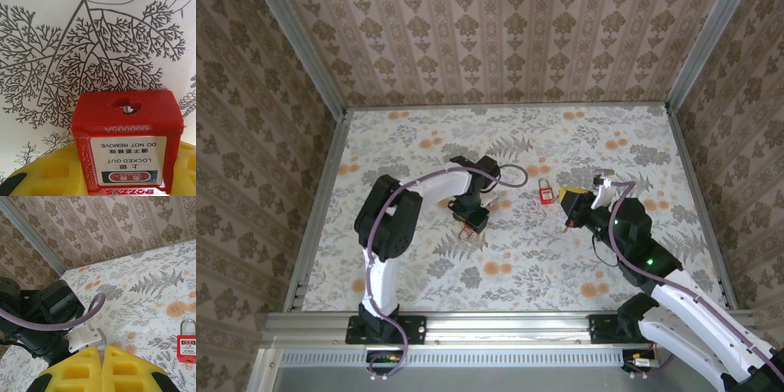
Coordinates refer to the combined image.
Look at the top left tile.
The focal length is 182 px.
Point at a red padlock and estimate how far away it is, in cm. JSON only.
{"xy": [127, 123], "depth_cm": 6.0}
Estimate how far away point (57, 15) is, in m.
0.06
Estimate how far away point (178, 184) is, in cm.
5.9
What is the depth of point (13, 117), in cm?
8.4
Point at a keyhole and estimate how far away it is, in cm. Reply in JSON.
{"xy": [127, 106], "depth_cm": 6.9}
